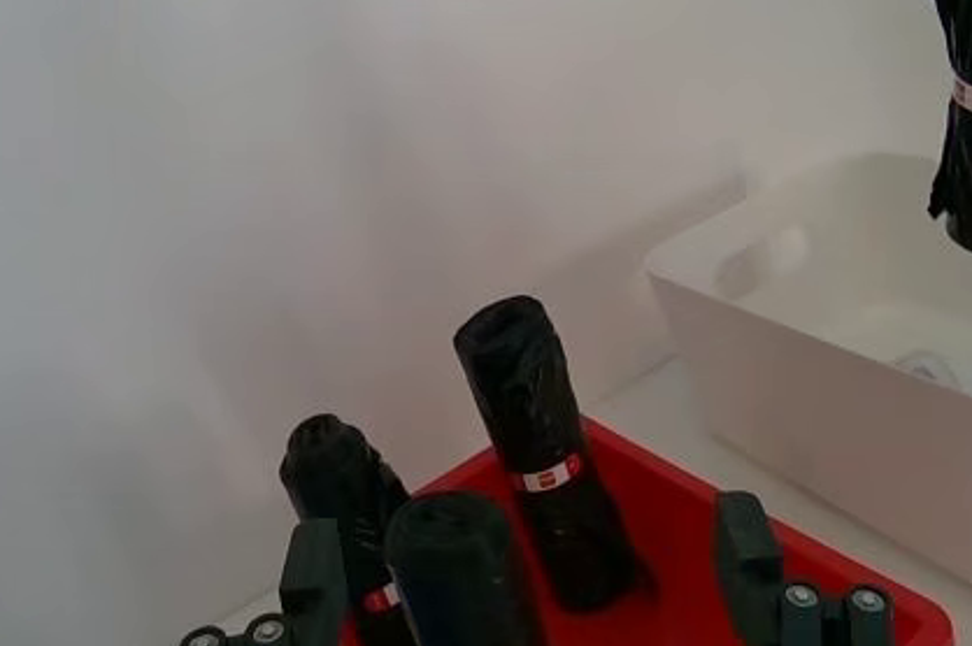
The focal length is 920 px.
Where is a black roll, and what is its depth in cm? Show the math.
Location: (475, 609)
Endpoints: (413, 633), (531, 595)
Size in the image = sqrt((531 - 413)^2 + (633 - 595)^2) = 124 px
Real size: about 3.9 cm
Distance from the camera = focal length * real size / size in the image = 920 * 3.9 / 124 = 28.9 cm
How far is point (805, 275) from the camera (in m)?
0.605
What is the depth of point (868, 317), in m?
0.619
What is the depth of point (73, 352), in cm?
47.0
